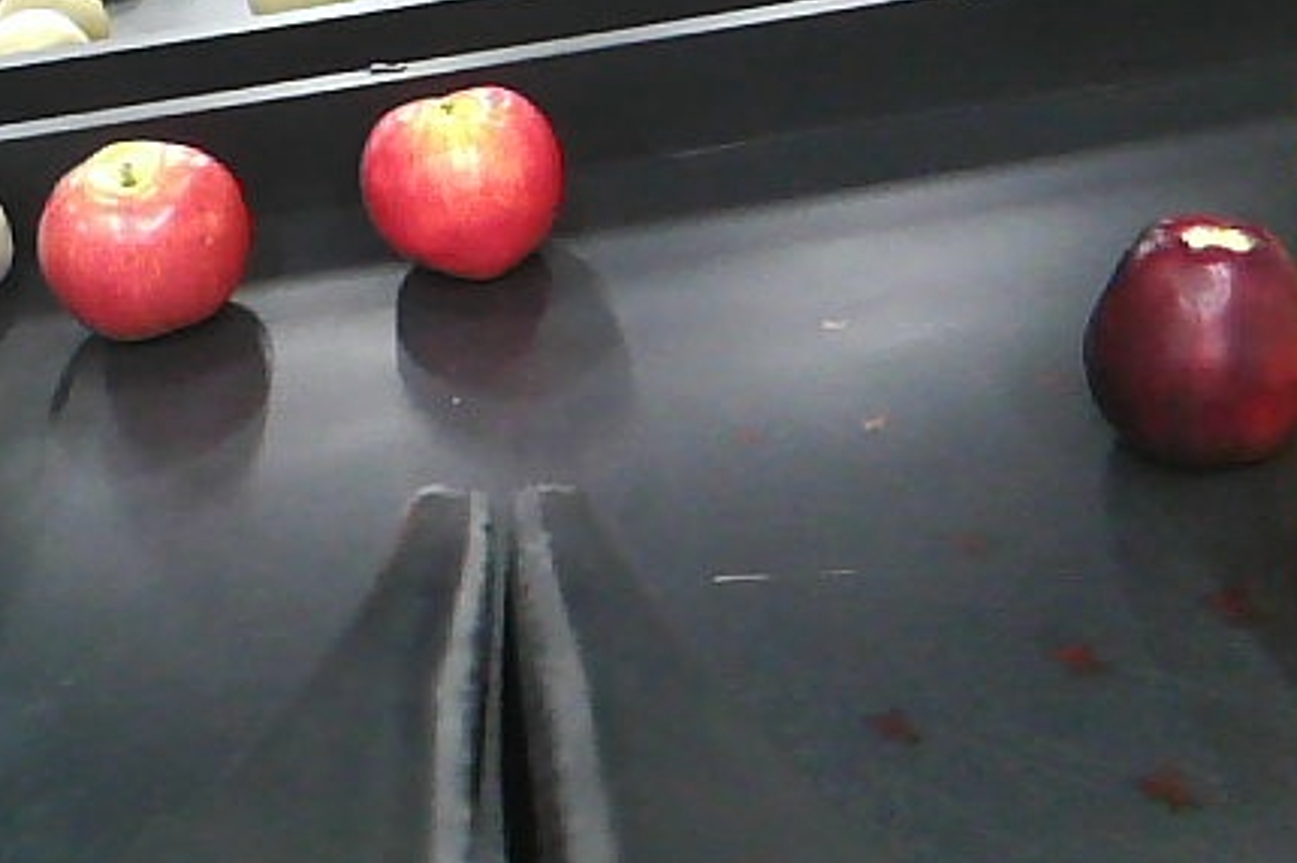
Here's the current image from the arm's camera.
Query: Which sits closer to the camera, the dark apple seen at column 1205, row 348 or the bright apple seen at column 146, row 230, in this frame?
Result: The dark apple.
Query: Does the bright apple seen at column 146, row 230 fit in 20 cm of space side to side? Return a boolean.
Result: True
